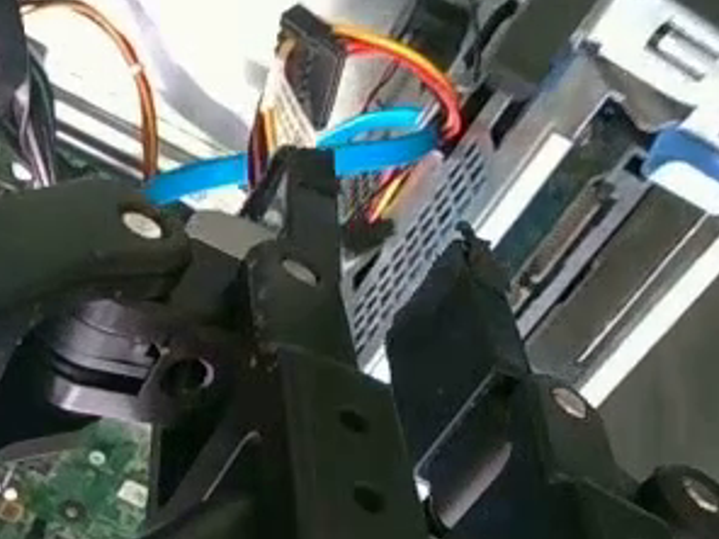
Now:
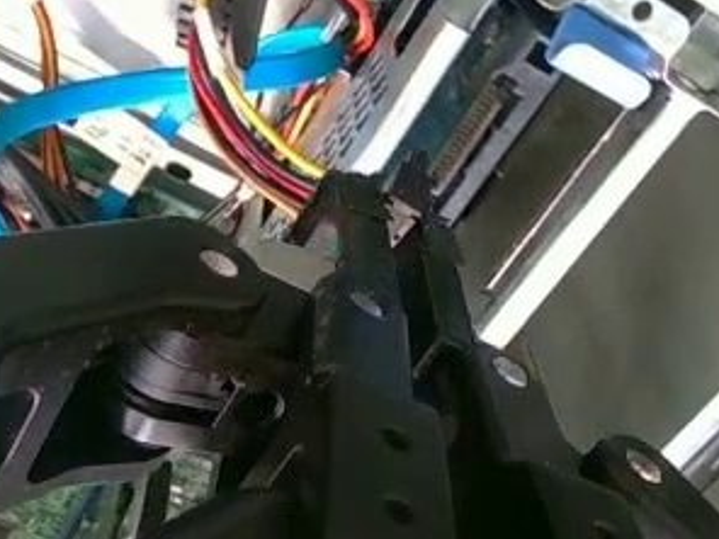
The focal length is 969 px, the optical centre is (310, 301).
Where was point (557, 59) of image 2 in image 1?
[654, 174]
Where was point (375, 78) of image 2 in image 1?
[472, 166]
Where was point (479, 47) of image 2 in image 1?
[578, 153]
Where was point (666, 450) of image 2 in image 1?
out of view
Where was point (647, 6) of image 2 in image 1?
out of view
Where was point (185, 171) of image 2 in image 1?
hidden
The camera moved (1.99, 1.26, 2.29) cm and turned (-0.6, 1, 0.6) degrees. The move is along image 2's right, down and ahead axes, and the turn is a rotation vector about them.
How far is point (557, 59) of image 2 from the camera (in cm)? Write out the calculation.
Same point in image 1: (654, 174)
Lens distortion: small
Corrected for the turn = (654, 174) rotated by (0.6, -1, -0.6) degrees = (634, 161)
Parallax in y = 161 - 59 = 102 px
Pixels from centre = 161 - 301 = -140 px
Depth = (focal length * move down - pixels from centre * move ahead) / parallax = (969 * 1.26 - (-140) * 2.29) / 102 = (1220.94 - (-320.6)) / 102 = 1541.54 / 102 = 15.1 cm
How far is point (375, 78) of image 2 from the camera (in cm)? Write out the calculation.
Same point in image 1: (472, 166)
Lens distortion: small
Corrected for the turn = (472, 166) rotated by (0.6, -1, -0.6) degrees = (453, 154)
Parallax in x = 453 - 375 = 78 px
Pixels from centre = 453 - 310 = 143 px
Depth = (focal length * move right - pixels from centre * move ahead) / parallax = (969 * 1.99 - 143 * 2.29) / 78 = (1928.31 - 327.47) / 78 = 1600.84 / 78 = 20.5 cm
